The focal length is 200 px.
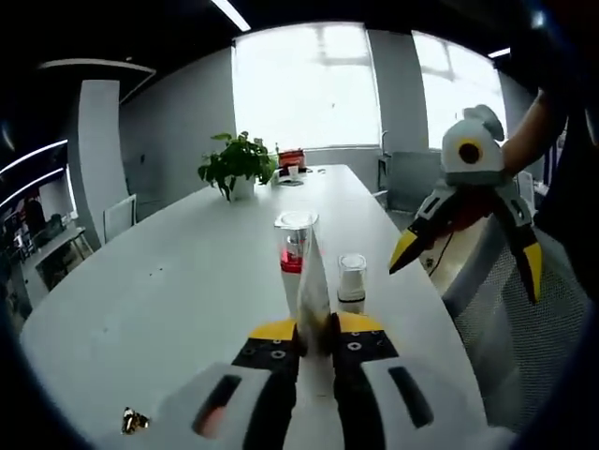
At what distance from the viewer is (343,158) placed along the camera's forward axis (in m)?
2.222

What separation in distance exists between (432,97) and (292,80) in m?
1.847

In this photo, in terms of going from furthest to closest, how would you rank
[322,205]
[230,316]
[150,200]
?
[150,200] → [322,205] → [230,316]

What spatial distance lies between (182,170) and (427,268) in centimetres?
318.0

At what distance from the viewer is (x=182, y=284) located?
13.56 inches

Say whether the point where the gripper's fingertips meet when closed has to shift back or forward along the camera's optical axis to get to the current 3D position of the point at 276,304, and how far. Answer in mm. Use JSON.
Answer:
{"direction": "forward", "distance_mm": 171}

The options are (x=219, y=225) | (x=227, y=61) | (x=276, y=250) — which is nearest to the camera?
(x=276, y=250)

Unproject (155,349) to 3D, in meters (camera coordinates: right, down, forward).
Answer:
(-0.224, 0.191, 0.190)

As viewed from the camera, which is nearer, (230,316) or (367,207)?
(230,316)

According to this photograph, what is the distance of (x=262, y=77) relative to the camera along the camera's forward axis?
196.4cm

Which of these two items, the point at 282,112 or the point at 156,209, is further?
the point at 156,209

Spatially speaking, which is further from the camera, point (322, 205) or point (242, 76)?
point (242, 76)

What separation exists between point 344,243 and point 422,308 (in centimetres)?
24.3

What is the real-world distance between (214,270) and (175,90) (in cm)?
311.7

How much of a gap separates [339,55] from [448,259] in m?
2.607

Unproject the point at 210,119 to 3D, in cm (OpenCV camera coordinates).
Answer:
(-122.9, -138.1, 214.1)

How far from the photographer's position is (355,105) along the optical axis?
202.4 centimetres

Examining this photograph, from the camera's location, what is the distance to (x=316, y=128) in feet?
7.179

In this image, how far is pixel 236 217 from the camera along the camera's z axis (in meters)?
0.689

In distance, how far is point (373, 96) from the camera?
1.945 m

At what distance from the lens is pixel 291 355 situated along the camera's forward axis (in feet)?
0.217

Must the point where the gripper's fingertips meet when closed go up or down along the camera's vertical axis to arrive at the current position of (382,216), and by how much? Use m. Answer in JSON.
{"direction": "up", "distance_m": 0.075}

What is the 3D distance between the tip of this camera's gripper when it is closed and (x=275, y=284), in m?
0.229

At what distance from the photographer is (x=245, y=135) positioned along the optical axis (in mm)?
955

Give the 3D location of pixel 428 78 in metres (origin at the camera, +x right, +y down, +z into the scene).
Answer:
(1.654, -1.917, 1.656)

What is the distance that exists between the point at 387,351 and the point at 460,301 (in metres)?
0.275

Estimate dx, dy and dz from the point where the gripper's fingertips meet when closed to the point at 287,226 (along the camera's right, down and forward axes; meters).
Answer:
(-0.010, -0.048, 0.042)
